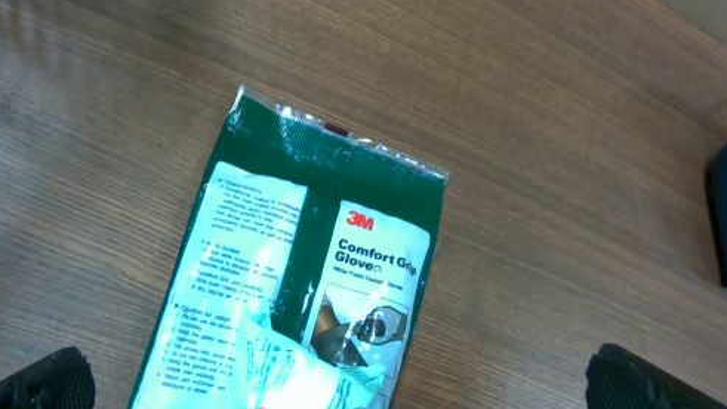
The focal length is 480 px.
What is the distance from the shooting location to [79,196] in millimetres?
237

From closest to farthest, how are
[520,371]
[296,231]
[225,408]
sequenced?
[225,408]
[296,231]
[520,371]

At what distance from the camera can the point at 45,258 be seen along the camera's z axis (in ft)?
0.743

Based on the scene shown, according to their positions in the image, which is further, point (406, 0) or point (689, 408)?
point (406, 0)

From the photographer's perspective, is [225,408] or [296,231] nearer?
[225,408]

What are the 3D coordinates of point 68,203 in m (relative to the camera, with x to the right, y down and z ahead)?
(-0.148, 0.000, 0.235)

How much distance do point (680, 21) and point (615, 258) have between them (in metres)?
0.236

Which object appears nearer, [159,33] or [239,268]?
[239,268]

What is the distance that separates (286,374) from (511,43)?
27.6 centimetres

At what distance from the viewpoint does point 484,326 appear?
0.971 feet

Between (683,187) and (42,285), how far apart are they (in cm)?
43.5

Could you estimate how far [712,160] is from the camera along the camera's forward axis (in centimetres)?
39.7

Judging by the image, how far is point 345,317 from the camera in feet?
0.838

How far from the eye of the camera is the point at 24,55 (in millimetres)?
243

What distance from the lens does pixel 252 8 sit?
0.958ft

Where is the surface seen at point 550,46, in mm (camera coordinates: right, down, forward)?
(141, -119, 366)

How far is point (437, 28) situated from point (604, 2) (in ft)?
0.543

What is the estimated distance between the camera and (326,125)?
0.947ft

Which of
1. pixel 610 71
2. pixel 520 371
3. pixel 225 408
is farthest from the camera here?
pixel 610 71

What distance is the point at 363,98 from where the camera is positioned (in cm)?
30.3

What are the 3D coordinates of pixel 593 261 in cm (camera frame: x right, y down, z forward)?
(15.8, 3.9, 33.4)

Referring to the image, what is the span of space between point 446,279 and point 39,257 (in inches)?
8.63

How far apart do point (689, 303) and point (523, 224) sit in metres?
0.148
